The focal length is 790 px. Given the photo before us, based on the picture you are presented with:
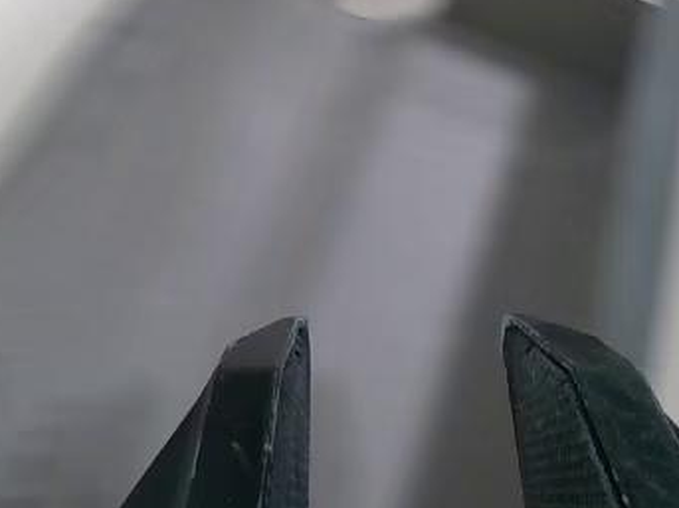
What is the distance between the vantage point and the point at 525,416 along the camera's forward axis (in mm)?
90

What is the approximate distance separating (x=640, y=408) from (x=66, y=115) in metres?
0.135

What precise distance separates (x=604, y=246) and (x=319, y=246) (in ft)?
0.188

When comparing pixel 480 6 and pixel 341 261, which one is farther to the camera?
pixel 480 6

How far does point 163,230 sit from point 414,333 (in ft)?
0.174

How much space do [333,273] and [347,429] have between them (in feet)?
0.105

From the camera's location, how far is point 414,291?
0.500ft

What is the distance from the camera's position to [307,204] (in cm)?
16.2

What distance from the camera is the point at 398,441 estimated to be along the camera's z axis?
0.135 meters

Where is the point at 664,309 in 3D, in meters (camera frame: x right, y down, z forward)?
(0.063, 0.011, 0.151)

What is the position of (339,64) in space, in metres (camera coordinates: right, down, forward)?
(0.000, -0.044, 0.183)

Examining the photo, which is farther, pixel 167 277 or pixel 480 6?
pixel 480 6

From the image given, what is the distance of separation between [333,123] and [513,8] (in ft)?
0.188

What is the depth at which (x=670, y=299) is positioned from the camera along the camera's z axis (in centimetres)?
15.2

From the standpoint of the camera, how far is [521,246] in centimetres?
15.8

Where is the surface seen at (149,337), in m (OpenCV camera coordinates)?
(-0.034, 0.015, 0.142)

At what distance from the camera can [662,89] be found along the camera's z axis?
180mm

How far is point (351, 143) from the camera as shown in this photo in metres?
0.171

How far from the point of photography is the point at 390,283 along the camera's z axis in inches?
6.03

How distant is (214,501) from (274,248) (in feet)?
0.309
